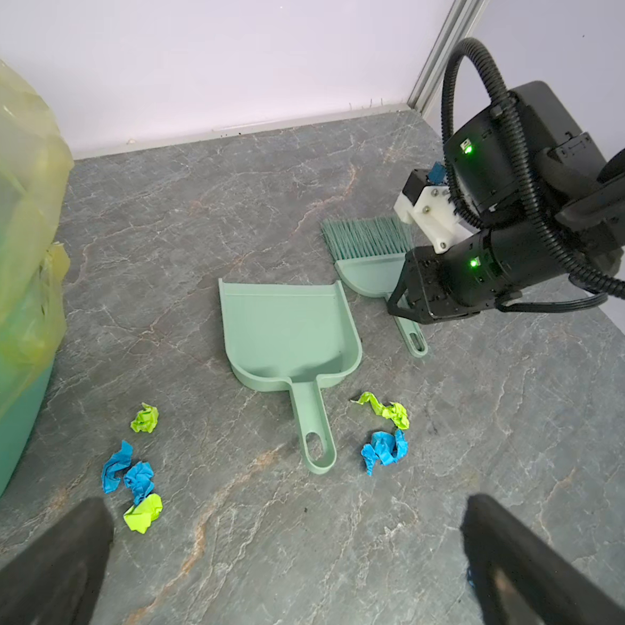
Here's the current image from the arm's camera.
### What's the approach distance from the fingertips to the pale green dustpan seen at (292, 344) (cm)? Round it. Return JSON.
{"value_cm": 27}

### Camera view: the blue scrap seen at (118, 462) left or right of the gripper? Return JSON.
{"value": "left"}

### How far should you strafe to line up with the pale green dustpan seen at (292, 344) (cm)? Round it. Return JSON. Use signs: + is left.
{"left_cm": -2}

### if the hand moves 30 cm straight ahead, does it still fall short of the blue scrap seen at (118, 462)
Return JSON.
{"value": false}

